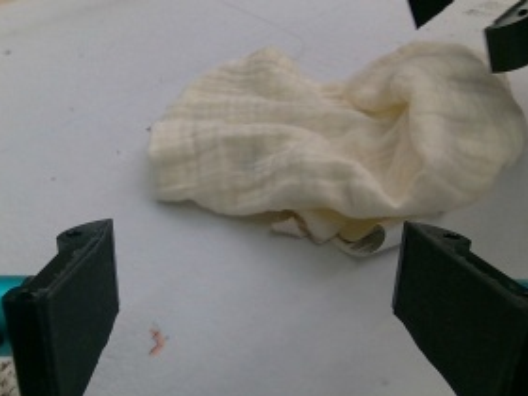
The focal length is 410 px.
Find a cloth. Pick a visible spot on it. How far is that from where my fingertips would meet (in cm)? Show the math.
Where the fingertips would meet: at (252, 253), depth ~ 11.4 cm
Cloth: at (374, 149), depth ~ 19.9 cm
Ahead = object depth - fingertip depth = 19.9 - 11.4 = 8.5 cm
Right of the fingertips ~ 6.7 cm
Down from the fingertips ~ -4.5 cm
Distance = sqrt(ahead**2 + right**2 + down**2) = sqrt(8.5**2 + 6.7**2 + (-4.5)**2) = 11.7 cm
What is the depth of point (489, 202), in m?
0.215
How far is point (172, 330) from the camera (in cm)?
16.5
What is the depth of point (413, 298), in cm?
9.4
